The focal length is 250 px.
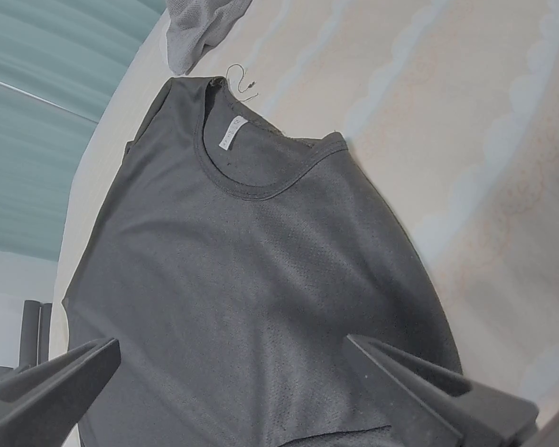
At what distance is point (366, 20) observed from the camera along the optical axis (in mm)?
151

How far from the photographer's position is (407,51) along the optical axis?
128mm

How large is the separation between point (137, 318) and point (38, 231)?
245.5 cm

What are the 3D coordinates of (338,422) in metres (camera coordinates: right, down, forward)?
(0.031, 0.089, 0.095)

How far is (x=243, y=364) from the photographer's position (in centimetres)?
13.9

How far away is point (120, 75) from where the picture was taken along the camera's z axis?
117.5 cm

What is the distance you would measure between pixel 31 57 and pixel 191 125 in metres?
1.626

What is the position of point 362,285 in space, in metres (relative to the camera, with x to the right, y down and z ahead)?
(0.039, 0.029, 0.113)

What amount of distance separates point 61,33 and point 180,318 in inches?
67.24

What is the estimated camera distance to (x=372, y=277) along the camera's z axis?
11.1cm

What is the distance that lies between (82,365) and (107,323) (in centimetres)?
30.5

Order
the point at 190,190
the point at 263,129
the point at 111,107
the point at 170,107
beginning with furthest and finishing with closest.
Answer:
the point at 111,107 → the point at 170,107 → the point at 190,190 → the point at 263,129

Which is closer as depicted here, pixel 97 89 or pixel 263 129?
pixel 263 129

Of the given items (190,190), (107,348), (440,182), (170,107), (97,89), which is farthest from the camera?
(97,89)

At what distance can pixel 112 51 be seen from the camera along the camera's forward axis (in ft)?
3.433

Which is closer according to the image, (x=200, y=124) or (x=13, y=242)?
(x=200, y=124)

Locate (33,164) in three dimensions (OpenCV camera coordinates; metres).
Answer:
(-1.762, -0.443, 1.196)

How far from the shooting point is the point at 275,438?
0.108m

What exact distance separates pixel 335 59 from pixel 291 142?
0.074m

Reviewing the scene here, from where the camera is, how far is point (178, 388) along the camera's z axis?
16.5 cm

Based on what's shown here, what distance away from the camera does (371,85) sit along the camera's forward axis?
0.462 feet

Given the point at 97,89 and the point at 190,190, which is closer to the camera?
the point at 190,190

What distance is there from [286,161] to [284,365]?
122mm
